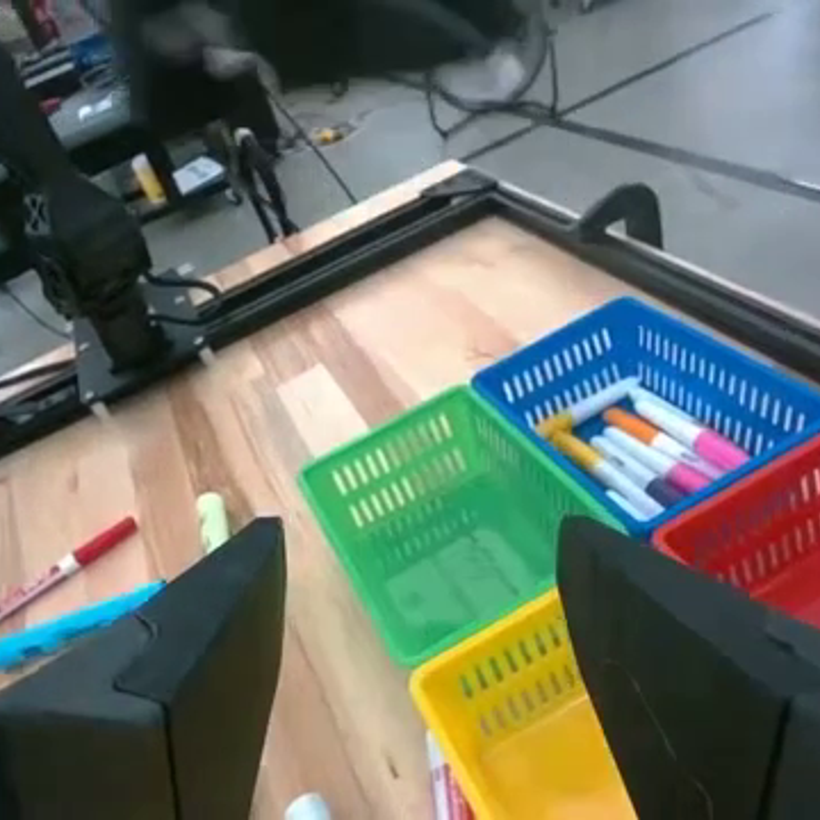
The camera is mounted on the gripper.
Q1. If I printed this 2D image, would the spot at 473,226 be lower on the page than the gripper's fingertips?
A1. No.

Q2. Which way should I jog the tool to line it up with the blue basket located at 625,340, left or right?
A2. Right.

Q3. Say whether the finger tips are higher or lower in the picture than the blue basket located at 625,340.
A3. Lower.

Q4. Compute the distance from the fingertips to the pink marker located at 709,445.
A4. Around 322 millimetres.

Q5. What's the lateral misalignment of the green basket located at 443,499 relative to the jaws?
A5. 43 millimetres to the right.

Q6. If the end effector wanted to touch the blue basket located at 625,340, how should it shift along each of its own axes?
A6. 154 millimetres to the right; 59 millimetres down; 338 millimetres forward.

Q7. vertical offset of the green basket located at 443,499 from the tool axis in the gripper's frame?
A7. 146 millimetres down.

